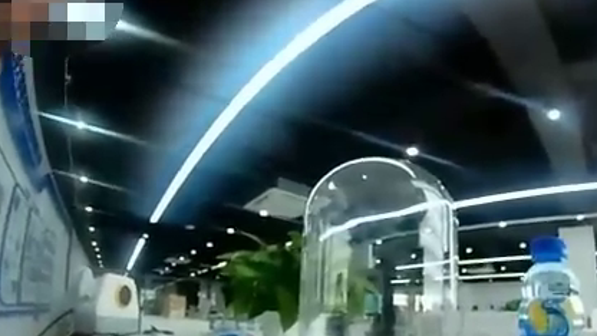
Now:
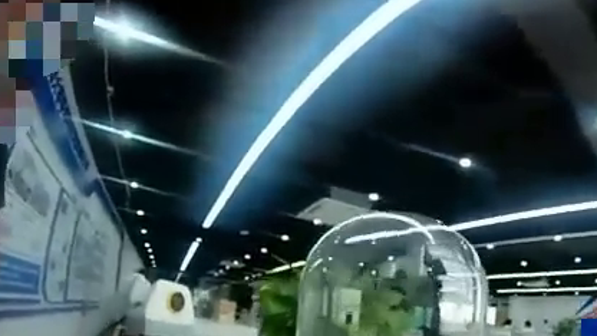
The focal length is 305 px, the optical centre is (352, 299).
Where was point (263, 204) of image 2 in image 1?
[211, 196]
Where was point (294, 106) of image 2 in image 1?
[249, 96]
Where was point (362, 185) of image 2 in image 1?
[308, 176]
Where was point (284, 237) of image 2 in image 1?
[230, 230]
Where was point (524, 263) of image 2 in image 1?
[469, 250]
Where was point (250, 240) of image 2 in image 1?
[196, 234]
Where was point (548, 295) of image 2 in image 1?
[494, 281]
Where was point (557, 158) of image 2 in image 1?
[504, 149]
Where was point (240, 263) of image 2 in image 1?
[186, 259]
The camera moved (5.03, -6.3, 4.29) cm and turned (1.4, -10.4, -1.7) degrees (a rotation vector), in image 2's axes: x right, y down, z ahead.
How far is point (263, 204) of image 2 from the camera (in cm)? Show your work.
In image 1: (211, 196)
Lens distortion: too large to triangulate
Estimated depth ≈ 437.5 cm
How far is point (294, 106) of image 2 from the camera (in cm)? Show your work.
In image 1: (249, 96)
Lens distortion: too large to triangulate
Estimated depth ≈ 206.5 cm
